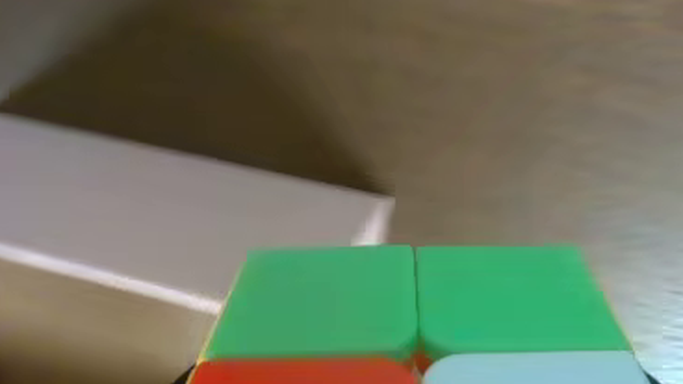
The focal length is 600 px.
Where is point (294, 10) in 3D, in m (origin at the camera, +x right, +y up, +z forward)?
(-0.018, 0.070, 0.233)

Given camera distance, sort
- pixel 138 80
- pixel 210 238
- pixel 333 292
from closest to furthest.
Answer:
pixel 333 292, pixel 210 238, pixel 138 80

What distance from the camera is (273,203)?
0.741 ft

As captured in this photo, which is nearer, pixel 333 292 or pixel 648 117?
pixel 333 292

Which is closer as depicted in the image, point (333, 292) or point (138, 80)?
point (333, 292)

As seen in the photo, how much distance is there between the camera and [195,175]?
0.798 feet

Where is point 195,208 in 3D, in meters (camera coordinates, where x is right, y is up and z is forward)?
(-0.048, -0.005, 0.211)

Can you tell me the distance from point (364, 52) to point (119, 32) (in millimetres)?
104

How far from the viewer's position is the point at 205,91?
0.832 ft

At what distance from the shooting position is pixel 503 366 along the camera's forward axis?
0.233 ft

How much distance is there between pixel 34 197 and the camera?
0.20 meters

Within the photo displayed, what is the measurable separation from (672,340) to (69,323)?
0.888 feet

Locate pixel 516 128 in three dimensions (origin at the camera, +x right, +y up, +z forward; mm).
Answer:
(67, 24, 221)

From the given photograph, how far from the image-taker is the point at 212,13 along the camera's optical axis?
0.24m

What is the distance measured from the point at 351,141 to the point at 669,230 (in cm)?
12.7

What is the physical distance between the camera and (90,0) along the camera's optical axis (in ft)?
0.84

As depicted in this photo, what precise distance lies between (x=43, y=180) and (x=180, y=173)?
0.05 meters

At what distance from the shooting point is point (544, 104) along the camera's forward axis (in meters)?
0.21

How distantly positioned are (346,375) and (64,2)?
0.24 meters

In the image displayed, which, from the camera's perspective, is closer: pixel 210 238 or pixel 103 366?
pixel 210 238

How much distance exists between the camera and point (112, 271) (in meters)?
0.17

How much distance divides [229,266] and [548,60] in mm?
131

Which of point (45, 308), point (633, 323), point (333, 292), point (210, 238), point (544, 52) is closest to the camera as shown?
point (333, 292)
